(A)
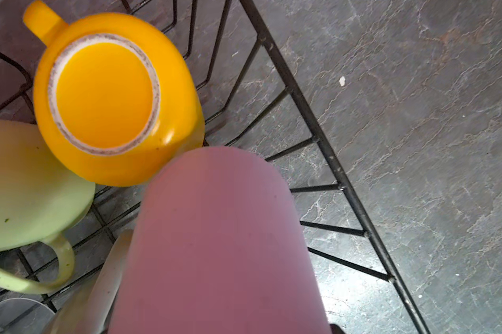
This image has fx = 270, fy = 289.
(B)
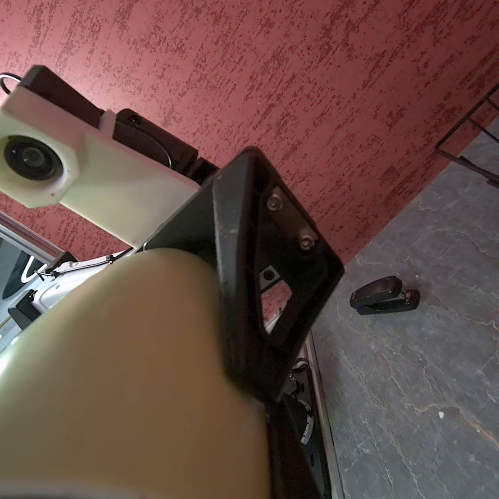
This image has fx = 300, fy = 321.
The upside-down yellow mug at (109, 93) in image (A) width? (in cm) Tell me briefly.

About 7.6 centimetres across.

